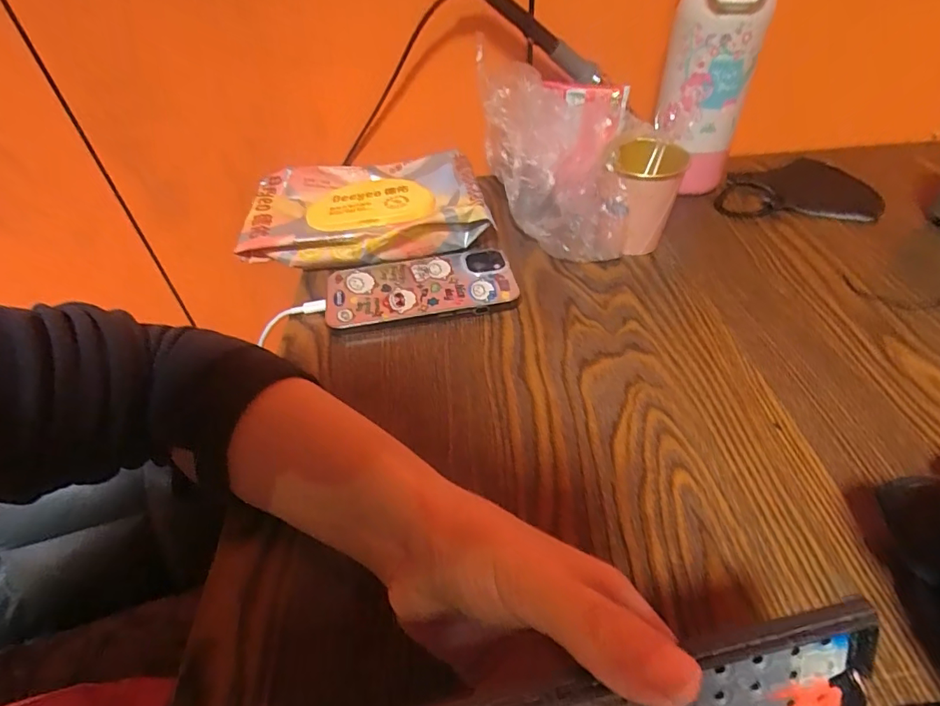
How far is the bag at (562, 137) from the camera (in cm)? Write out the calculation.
Opposite edges: (479, 39), (617, 257)
Physical size ≈ 22.1 cm
Size in pixels = √((617 − 479)² + (257 − 39)²) = 258 px
Focal length ≈ 490 px
Distance from the camera = focal length × physical size / size in pixels = 490 × 22.1 / 258 = 42.0 cm
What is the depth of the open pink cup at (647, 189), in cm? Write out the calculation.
Opposite edges: (667, 141), (623, 255)
Physical size ≈ 9.9 cm
Size in pixels = √((667 − 623)² + (255 − 141)²) = 122 px
Distance from the camera = focal length × physical size / size in pixels = 490 × 9.9 / 122 = 39.8 cm
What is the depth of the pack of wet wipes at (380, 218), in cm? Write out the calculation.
Opposite edges: (235, 247), (494, 221)
Physical size ≈ 23.7 cm
Size in pixels = √((494 − 235)² + (247 − 221)²) = 260 px
Distance from the camera = focal length × physical size / size in pixels = 490 × 23.7 / 260 = 44.7 cm
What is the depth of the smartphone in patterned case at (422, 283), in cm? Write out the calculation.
Opposite edges: (325, 301), (513, 272)
Physical size ≈ 15.2 cm
Size in pixels = √((513 − 325)² + (301 − 272)²) = 190 px
Distance from the camera = focal length × physical size / size in pixels = 490 × 15.2 / 190 = 39.2 cm
